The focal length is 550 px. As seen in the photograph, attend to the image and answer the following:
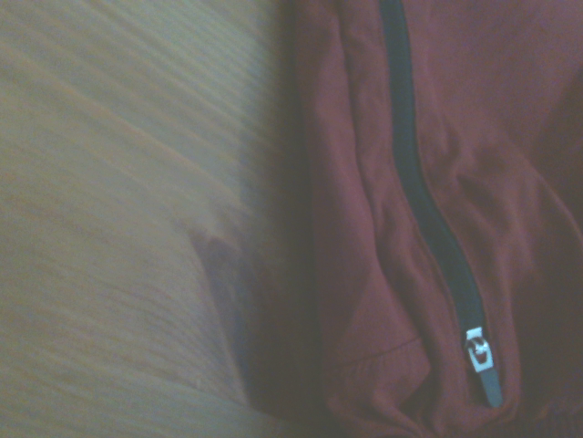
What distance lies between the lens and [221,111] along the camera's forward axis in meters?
0.154

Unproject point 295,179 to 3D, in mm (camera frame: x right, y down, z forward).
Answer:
(2, -14, 164)

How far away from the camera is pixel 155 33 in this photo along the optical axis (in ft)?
0.478

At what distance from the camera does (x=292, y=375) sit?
0.155m

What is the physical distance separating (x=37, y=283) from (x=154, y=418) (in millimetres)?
42

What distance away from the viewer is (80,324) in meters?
0.128

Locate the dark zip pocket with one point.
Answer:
(429, 219)

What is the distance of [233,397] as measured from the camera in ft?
0.475

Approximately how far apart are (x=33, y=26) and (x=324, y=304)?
0.333 feet

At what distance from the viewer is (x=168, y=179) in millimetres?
143

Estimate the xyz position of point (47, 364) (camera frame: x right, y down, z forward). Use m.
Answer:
(-0.053, 0.031, 0.123)

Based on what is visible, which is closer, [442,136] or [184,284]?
[184,284]

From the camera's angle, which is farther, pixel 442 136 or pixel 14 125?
pixel 442 136

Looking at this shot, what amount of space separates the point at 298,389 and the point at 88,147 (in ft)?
0.279

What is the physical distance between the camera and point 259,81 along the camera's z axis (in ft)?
0.531

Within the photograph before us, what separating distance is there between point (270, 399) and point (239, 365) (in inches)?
0.52

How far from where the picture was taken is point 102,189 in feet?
0.439
